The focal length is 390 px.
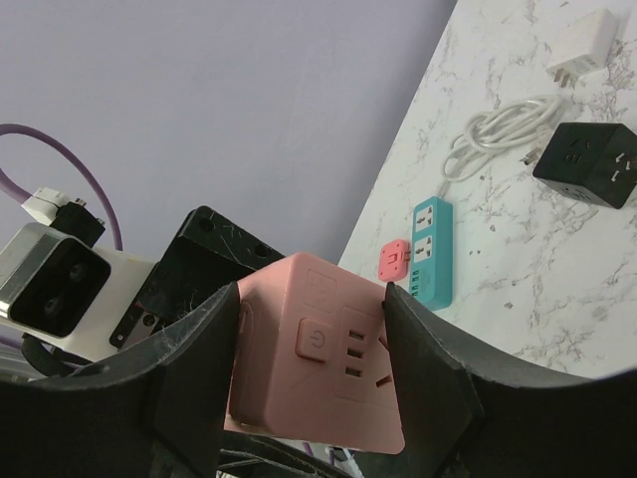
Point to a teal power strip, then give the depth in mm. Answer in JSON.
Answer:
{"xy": [431, 253], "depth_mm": 519}

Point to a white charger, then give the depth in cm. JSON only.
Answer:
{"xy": [581, 41], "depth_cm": 42.4}

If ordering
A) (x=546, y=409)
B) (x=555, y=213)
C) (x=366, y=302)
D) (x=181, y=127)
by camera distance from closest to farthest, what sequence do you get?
(x=546, y=409) < (x=366, y=302) < (x=555, y=213) < (x=181, y=127)

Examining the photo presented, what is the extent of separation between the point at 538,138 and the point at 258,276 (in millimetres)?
430

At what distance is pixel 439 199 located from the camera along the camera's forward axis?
1.821 feet

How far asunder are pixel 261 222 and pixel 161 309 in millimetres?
606

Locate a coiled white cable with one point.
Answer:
[498,129]

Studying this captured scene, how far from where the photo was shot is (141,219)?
72.8cm

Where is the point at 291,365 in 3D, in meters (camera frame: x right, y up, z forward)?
(-0.008, -0.040, 0.122)

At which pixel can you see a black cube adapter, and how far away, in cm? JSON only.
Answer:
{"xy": [587, 163], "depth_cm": 33.5}

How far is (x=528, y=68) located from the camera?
0.527m

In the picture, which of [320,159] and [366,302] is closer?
[366,302]

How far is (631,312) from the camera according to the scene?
0.318 m

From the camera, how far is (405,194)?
68.5cm

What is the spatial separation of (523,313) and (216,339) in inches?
15.15

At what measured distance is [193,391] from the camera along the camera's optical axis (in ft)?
0.297

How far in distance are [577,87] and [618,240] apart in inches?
8.03

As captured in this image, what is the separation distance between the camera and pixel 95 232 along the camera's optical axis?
195 mm

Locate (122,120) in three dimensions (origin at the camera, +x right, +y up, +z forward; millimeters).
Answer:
(-341, 209, 680)

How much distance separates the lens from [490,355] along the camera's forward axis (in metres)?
0.082

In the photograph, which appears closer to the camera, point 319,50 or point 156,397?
point 156,397

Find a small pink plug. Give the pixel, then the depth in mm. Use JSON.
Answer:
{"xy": [394, 262], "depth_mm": 609}
